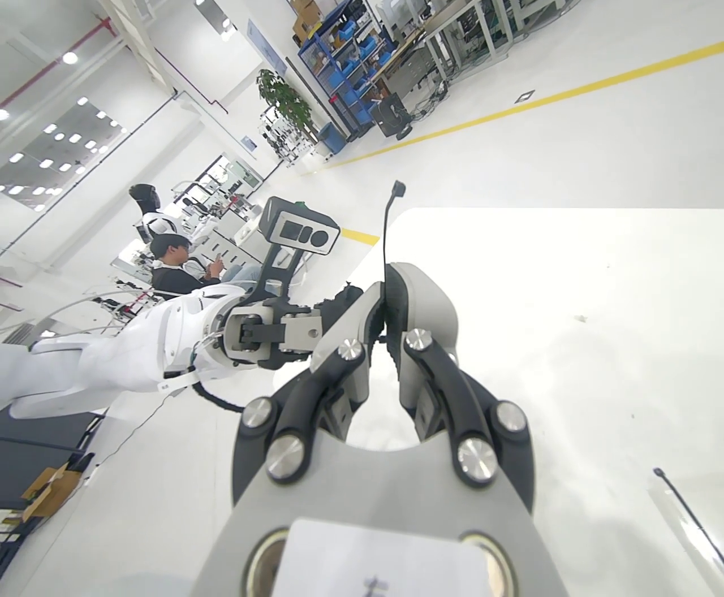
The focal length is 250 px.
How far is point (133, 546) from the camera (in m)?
1.674
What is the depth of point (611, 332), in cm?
27.6
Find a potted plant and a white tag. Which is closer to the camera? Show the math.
Potted plant: pixel (275, 90), depth ~ 423.4 cm
White tag: pixel (328, 558), depth ~ 4.2 cm
Depths: 4.2 < 423.4
Answer: white tag
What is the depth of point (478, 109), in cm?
244.6
